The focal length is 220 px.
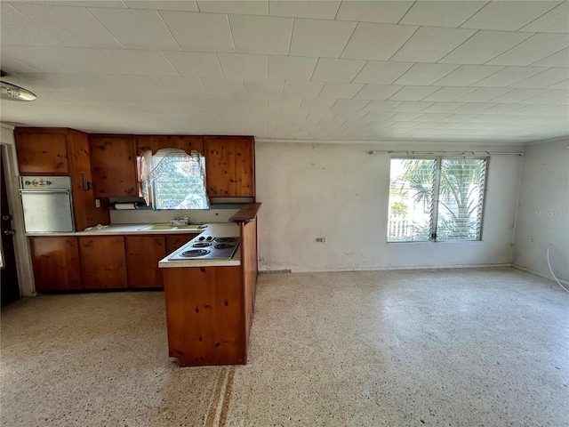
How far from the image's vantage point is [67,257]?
10.2 feet

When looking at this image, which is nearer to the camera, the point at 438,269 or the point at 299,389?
the point at 299,389

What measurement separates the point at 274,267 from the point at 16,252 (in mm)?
3589

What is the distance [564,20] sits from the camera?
1.05 metres

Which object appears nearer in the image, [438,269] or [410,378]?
[410,378]

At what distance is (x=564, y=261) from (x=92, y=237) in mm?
7155

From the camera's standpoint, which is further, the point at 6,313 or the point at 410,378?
the point at 6,313

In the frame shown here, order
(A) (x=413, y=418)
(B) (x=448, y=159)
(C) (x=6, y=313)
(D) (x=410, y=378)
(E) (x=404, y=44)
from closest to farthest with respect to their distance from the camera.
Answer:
(E) (x=404, y=44) < (A) (x=413, y=418) < (D) (x=410, y=378) < (C) (x=6, y=313) < (B) (x=448, y=159)

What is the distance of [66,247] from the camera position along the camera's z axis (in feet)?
10.1

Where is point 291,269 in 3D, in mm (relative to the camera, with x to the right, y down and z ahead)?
(119, 994, 3992)

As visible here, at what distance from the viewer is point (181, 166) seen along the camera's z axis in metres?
3.66

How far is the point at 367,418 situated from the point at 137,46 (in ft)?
8.67

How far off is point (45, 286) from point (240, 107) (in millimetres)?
3686

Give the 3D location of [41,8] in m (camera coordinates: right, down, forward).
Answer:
(-1.06, -0.89, 0.97)

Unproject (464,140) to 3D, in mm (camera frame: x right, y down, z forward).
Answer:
(3025, -1232, 3750)

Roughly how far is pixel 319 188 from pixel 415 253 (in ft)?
7.16

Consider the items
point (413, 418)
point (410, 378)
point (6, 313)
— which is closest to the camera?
point (413, 418)

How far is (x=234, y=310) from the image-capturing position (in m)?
1.90

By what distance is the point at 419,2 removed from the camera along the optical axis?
3.10 ft

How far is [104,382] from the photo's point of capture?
175 centimetres

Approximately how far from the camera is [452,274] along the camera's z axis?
154 inches

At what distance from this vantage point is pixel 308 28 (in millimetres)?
1096

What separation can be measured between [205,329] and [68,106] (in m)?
2.44
